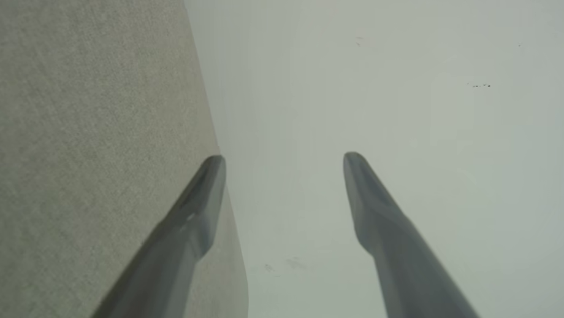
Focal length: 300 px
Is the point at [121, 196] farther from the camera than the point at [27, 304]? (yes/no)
Yes
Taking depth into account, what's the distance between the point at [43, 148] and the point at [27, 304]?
Approximately 76mm
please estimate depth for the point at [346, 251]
Approximately 917mm
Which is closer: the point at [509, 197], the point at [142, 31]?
The point at [142, 31]
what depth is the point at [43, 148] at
Approximately 154mm
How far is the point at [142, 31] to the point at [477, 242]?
Approximately 990mm
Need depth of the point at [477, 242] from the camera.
Approximately 859mm
